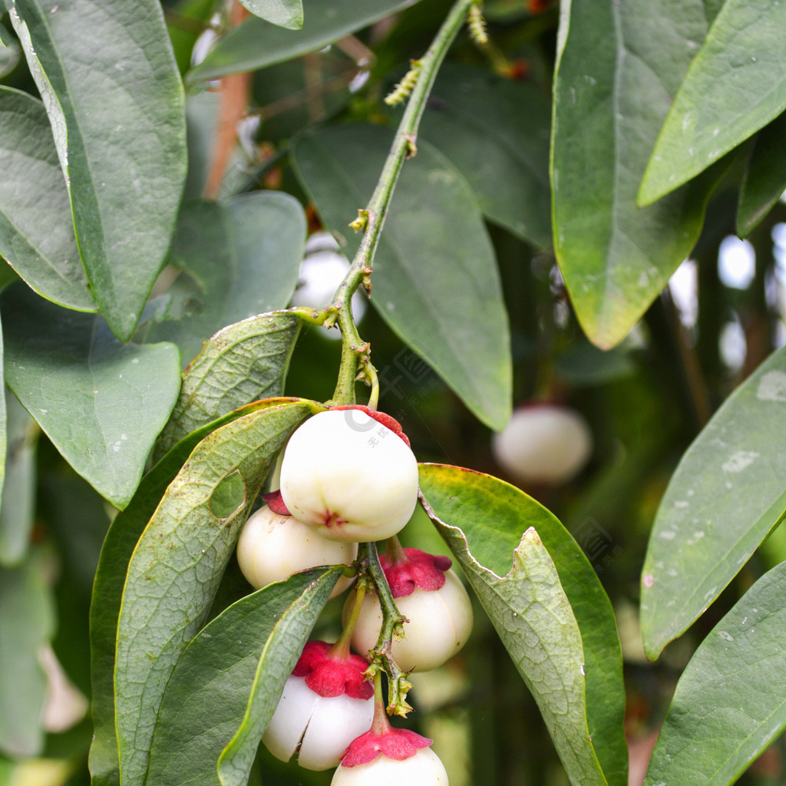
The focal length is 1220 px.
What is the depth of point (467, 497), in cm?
15.1
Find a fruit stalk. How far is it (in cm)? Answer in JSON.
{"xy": [386, 635], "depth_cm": 14.2}
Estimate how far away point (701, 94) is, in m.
0.16
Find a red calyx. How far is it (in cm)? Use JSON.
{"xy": [384, 746], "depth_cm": 13.9}
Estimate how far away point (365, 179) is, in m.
0.21
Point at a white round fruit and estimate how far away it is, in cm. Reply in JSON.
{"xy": [350, 477], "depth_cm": 13.4}
